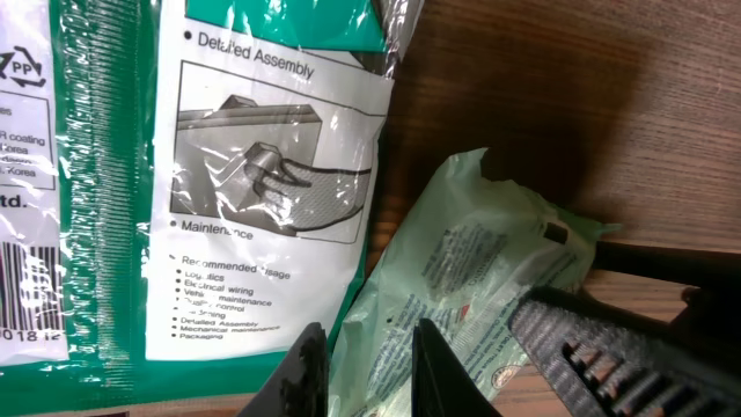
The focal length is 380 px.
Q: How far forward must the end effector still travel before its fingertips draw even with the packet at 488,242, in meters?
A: Roughly 0.023 m.
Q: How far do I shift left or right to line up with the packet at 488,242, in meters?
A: 0.035 m right.
